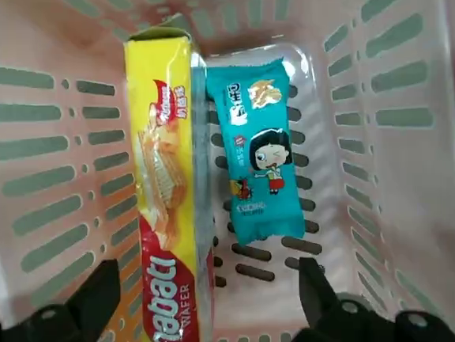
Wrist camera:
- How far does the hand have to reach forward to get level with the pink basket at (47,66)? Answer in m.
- 0.017 metres.
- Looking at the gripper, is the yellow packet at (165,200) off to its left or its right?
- Left.
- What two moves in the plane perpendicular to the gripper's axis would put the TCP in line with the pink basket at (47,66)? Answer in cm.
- Left 8.8 centimetres, then up 10.0 centimetres.
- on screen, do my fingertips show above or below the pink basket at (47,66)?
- Below.
